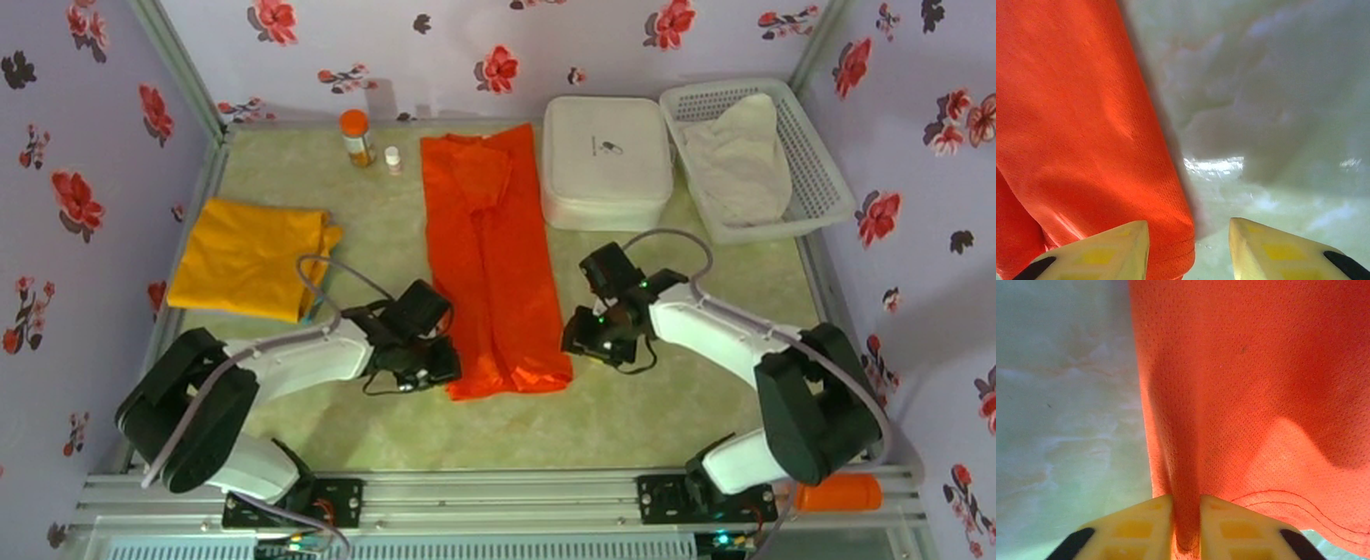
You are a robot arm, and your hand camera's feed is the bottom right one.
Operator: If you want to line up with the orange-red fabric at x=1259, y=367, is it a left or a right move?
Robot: right
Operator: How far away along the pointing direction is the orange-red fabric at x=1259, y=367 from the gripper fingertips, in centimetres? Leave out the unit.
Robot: 1.9
